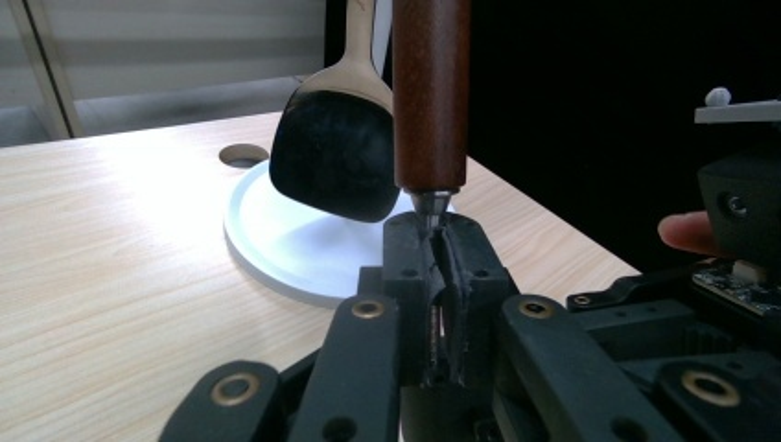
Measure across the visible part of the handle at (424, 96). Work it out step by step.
Actual size ≈ 1.8 cm
Endpoints: (395, 96), (468, 96)
Apparent size = 468 - 395 = 73 px
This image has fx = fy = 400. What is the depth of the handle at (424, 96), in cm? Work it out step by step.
Depth = focal length × actual size / apparent size = 400 × 1.8 / 73 = 9.9 cm
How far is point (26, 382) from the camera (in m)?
0.210
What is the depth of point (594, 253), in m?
0.396
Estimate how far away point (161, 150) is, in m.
0.395
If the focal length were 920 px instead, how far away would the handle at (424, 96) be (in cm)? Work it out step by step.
Depth = focal length × actual size / apparent size = 920 × 1.8 / 73 = 22.7 cm
